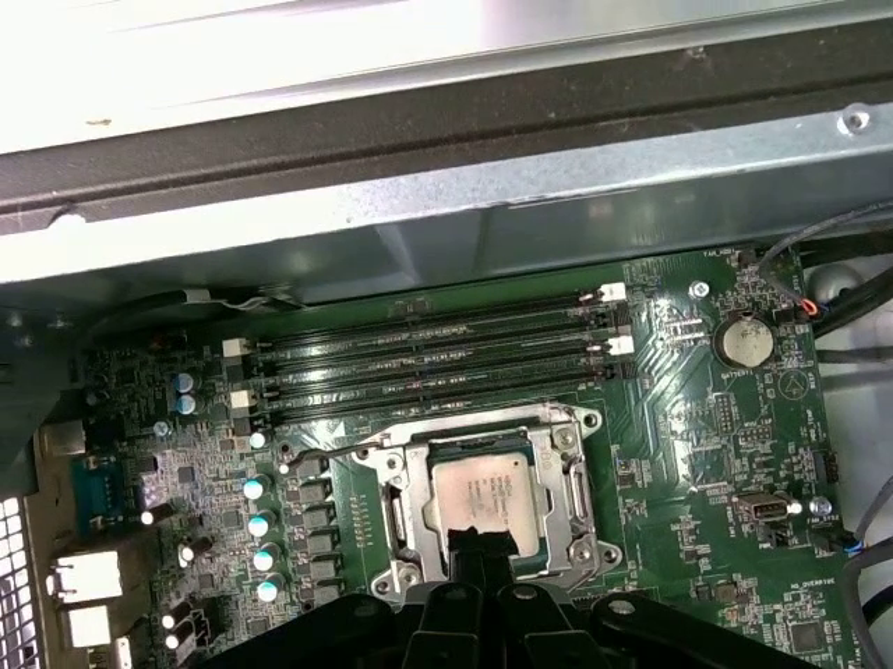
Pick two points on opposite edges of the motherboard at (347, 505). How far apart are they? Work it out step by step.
Actual span ≈ 30.2 cm
Edges: (83, 535), (833, 452)
Span in the image = √((833 - 83)² + (535 - 452)²) = 755 px
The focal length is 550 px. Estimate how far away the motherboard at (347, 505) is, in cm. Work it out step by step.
Depth = focal length × actual span / span in the image = 550 × 30.2 / 755 = 22.0 cm
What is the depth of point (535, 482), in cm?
21.9
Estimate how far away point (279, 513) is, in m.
0.23
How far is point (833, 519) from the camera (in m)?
0.22
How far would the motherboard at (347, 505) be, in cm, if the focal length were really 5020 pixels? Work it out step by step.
Depth = focal length × actual span / span in the image = 5020 × 30.2 / 755 = 200.8 cm
